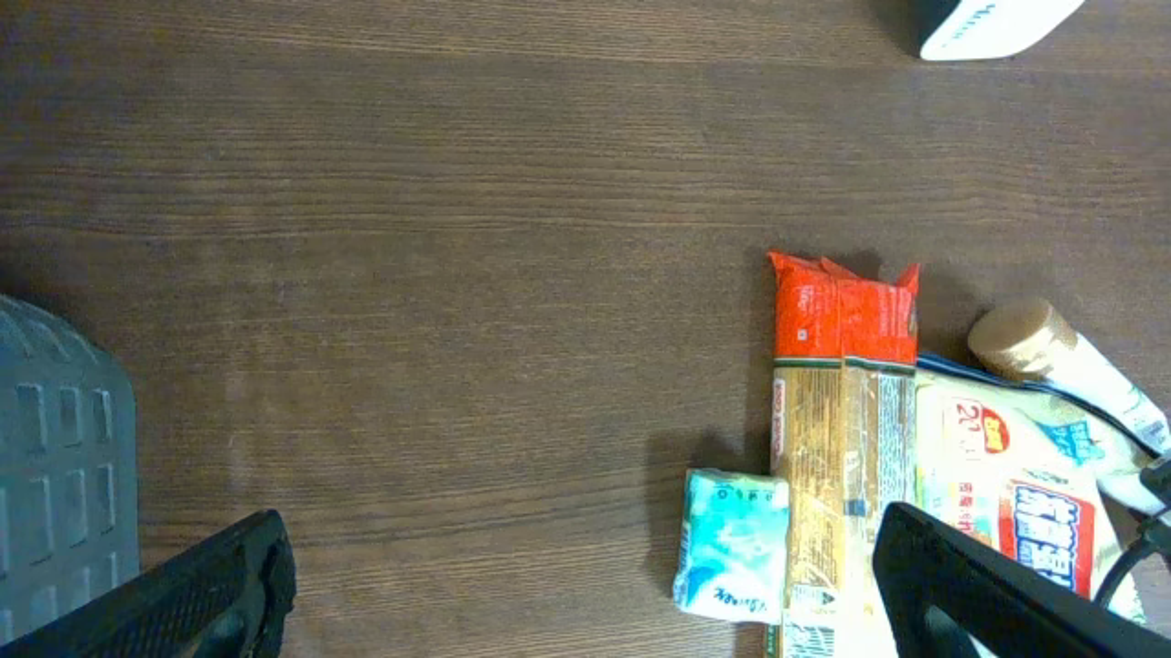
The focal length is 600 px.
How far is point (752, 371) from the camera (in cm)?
35.7
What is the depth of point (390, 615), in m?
0.31
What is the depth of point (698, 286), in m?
0.36
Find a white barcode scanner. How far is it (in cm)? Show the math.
Pixel: (970, 28)
Endpoints: (921, 30), (1051, 30)
Size in the image = 1051 - 921 = 130 px
Physical size ≈ 8.4 cm
Depth = focal length × physical size / size in the image = 600 × 8.4 / 130 = 38.8 cm
